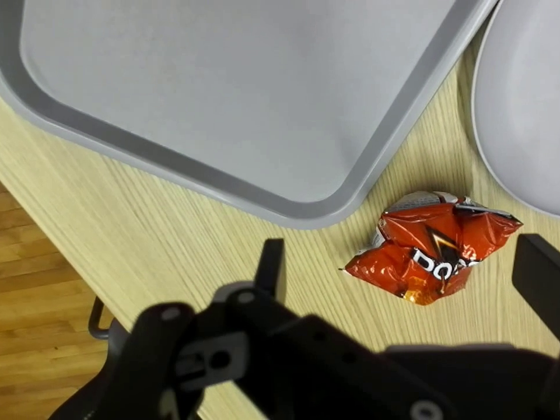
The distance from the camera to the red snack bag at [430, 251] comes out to 30.8 centimetres.
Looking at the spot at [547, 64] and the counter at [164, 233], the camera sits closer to the spot at [547, 64].
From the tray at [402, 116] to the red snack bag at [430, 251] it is 10.5 centimetres.
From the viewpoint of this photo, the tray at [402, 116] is 31.9 centimetres away.
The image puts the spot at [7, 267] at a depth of 147.9 centimetres.
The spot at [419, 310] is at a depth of 45.1 centimetres.
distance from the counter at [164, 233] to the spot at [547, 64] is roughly 35.5 centimetres
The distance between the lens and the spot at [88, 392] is 85.1 centimetres.
